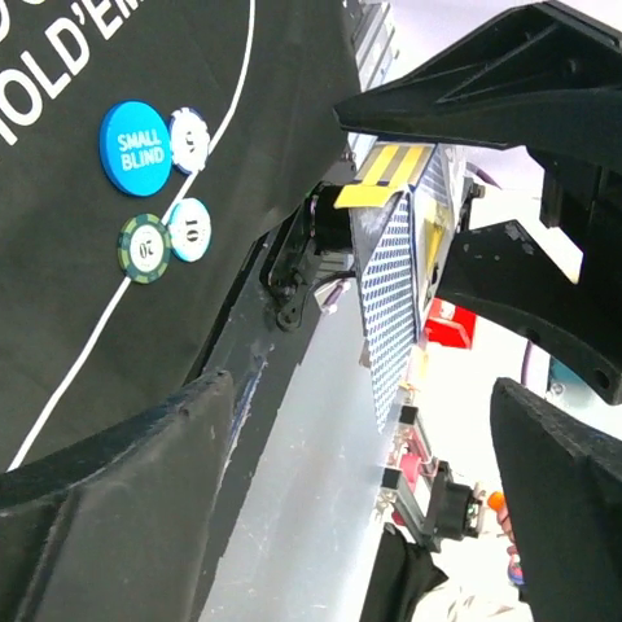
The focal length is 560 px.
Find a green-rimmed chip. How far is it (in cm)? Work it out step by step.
Position in the image: (145, 239)
Opposite edges: (145, 214), (145, 283)
Apparent span = 283 − 214 = 69 px
True span ≈ 4.0 cm
Depth = focal length × true span / apparent span = 560 × 4.0 / 69 = 32.5 cm
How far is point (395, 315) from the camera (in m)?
0.178
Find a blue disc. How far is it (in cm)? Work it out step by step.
Position in the image: (135, 139)
Opposite edges: (136, 101), (136, 196)
Apparent span = 196 − 101 = 95 px
True span ≈ 5.0 cm
Depth = focal length × true span / apparent span = 560 × 5.0 / 95 = 29.5 cm
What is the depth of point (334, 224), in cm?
49.8
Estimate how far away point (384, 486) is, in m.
0.848
